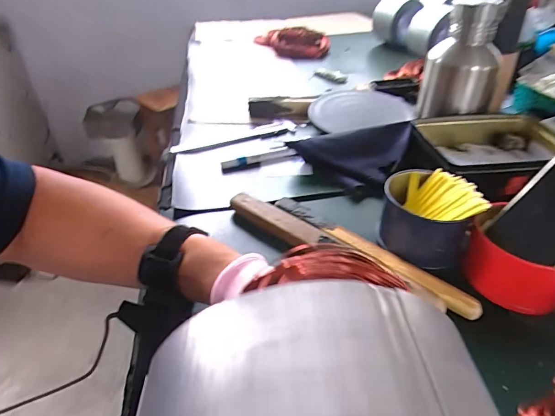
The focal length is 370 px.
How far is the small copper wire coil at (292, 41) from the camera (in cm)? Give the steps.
Opposite edges: (254, 42), (330, 44)
Real span ≈ 24.2 cm
Span in the image = sqrt((330 - 254)^2 + (44 - 42)^2) = 76 px
Depth = focal length * real span / span in the image = 370 * 24.2 / 76 = 117.8 cm
